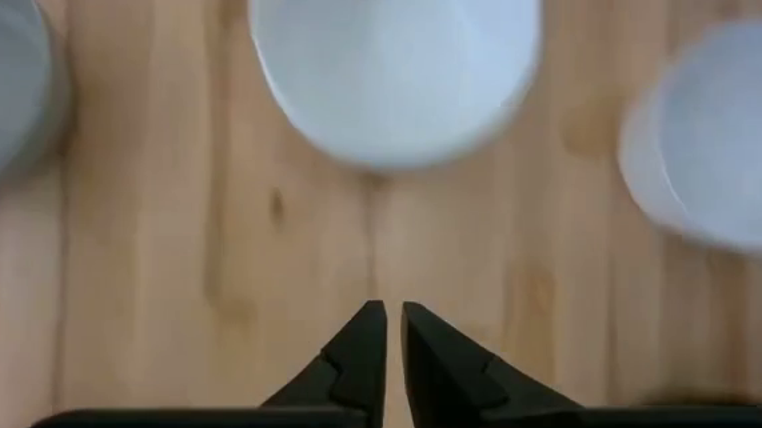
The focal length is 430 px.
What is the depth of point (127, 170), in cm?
29.6
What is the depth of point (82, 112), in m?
0.293
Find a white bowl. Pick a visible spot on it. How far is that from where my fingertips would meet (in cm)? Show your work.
Where the fingertips would meet: at (395, 319), depth ≈ 11.0 cm
White bowl: at (399, 75), depth ≈ 31.6 cm
Forward = object depth - fingertip depth = 31.6 - 11.0 = 20.6 cm
Right of the fingertips ≈ 2.3 cm
Down from the fingertips ≈ -14.3 cm
Distance = sqrt(forward^2 + right^2 + down^2) = sqrt(20.6^2 + 2.3^2 + (-14.3)^2) = 25.2 cm
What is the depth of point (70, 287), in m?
0.289
